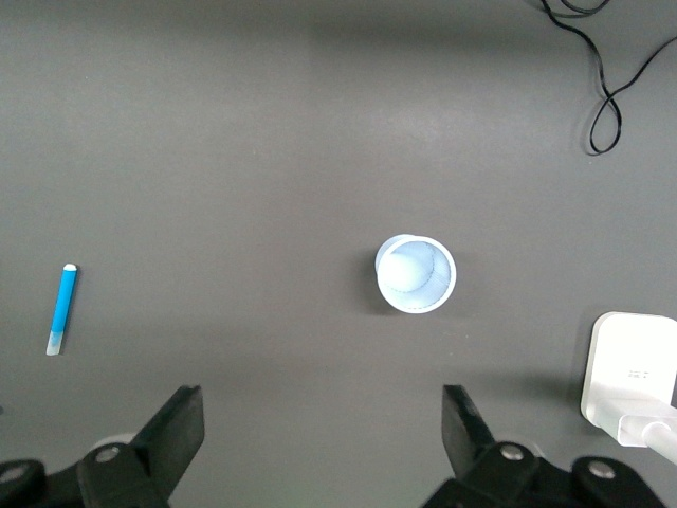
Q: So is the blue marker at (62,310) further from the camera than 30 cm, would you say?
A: yes
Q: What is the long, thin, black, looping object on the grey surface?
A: It is a black cable.
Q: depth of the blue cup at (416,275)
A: The camera is 56.4 cm from the blue cup at (416,275).
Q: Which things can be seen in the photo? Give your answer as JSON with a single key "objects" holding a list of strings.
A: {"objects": ["cup", "blue marker", "black cable", "white device", "black gripper fingers", "grey surface"]}
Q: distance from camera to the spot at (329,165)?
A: It's about 55.3 cm away.
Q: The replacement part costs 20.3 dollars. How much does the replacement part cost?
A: 20.3 dollars
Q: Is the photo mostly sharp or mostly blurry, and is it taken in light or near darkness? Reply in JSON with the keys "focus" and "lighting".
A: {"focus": "mostly sharp", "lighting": "light"}
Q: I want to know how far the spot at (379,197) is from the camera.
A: It's about 55.8 cm away.
